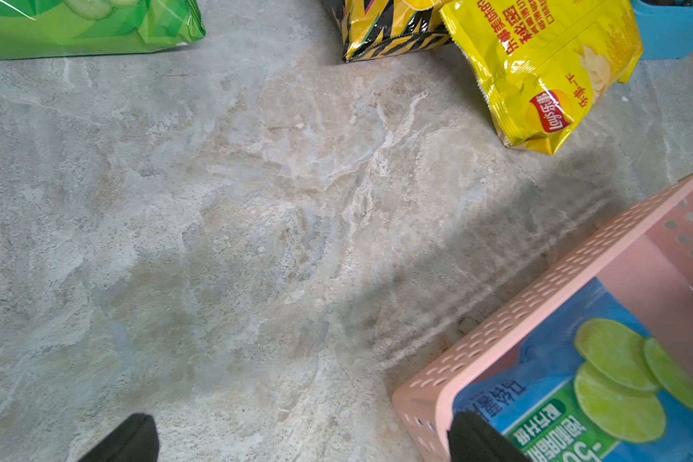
Determine the displacement, expressed in the gripper frame, that brings the fingertips to the yellow bag near column 544, row 32. Reply in plain English.
22.6 cm to the right, 13.1 cm up and 28.1 cm forward, relative to the hand.

I need to center on the black-and-yellow bag near column 386, row 7. Shift left or right? Tell me briefly.
Right, that's it.

lateral offset of the pink basket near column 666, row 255 from the gripper fingers? Tell me briefly.
For the pink basket: 34.9 cm to the right.

